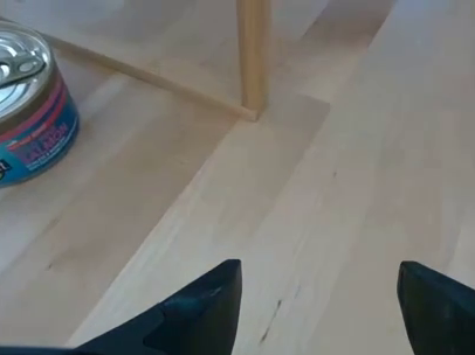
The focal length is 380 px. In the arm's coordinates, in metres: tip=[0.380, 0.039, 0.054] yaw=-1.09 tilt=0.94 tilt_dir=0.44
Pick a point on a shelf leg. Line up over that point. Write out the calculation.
Shelf leg: pixel (253, 58)
Where the gripper would land: (293, 340)
Error right in the picture: about -0.021 m
Error up in the picture: about 0.128 m
Picture right, in the arm's axes = (cos(yaw), sin(yaw)) = (cos(-1.09), sin(-1.09)) = (0.462, -0.887)
Picture up, in the arm's axes = (-sin(yaw), cos(yaw)) = (0.887, 0.462)
Move = error right * picture right + error up * picture up = -0.021 * (0.462, -0.887) + 0.128 * (0.887, 0.462) = (0.104, 0.078) m
Goal = tip + move = (0.380, 0.039) + (0.104, 0.078) = (0.484, 0.117) m
Length of the move = sqrt(0.104^2 + 0.078^2) = 0.130 m
Already lined up (within 0.02 m)? 0.130 >= 0.02, so no
